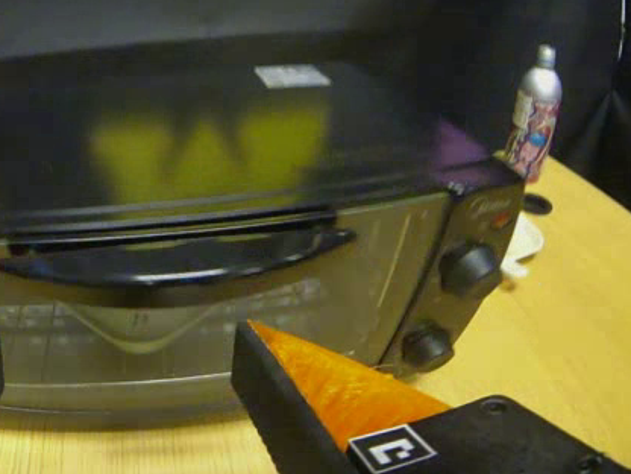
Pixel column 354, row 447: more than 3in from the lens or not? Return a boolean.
True

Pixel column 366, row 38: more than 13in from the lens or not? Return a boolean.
True

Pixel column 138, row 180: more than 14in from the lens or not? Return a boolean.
False

